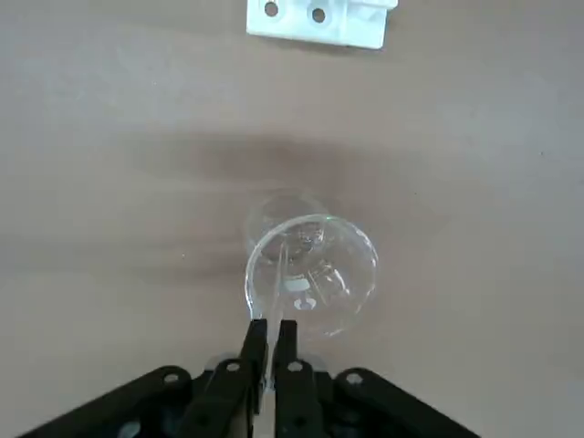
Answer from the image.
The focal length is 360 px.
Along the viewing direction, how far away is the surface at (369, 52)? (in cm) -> 26.8
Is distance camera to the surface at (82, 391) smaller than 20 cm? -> No.
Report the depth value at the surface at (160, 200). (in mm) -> 272
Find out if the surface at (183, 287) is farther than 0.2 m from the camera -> Yes.
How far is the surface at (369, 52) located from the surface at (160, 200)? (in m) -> 0.196
